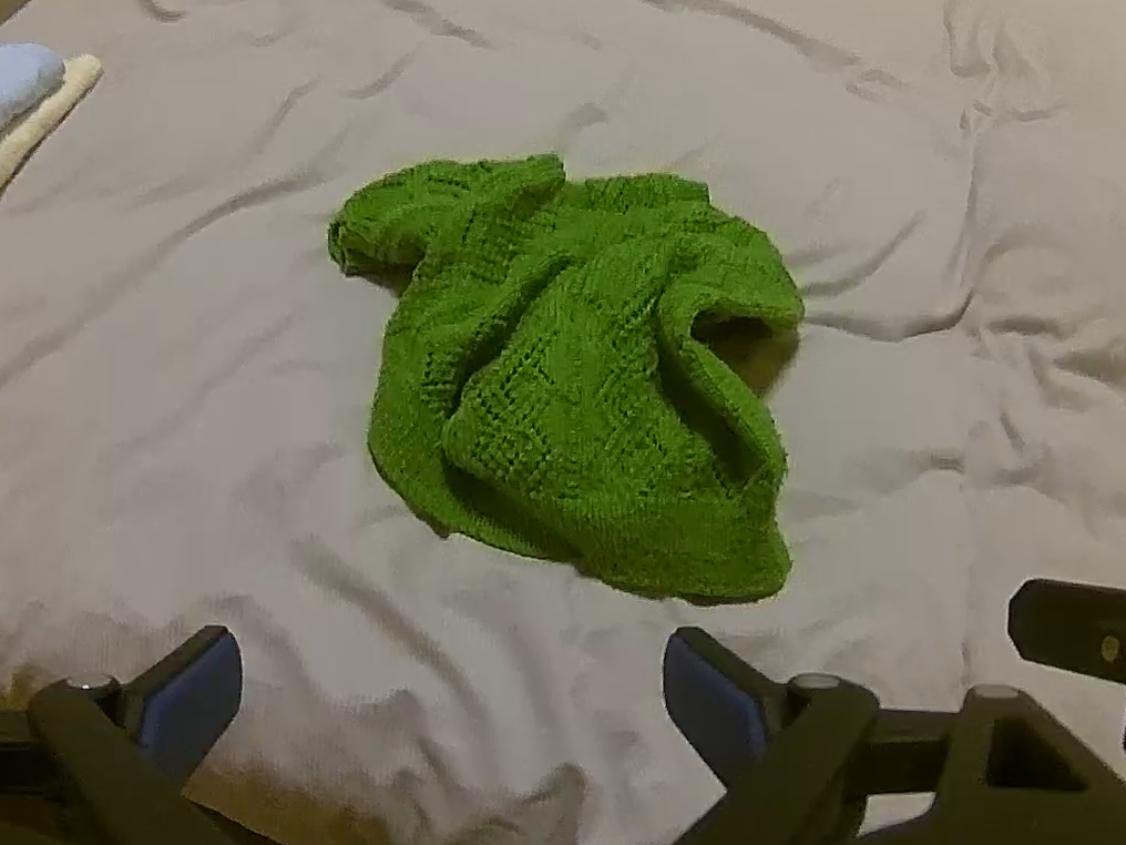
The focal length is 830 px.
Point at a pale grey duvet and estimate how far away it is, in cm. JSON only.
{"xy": [802, 67], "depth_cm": 63.5}
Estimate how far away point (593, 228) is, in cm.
50.5
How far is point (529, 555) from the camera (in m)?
0.434
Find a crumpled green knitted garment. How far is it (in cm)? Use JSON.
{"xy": [570, 377], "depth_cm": 43.5}
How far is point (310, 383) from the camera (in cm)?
50.5
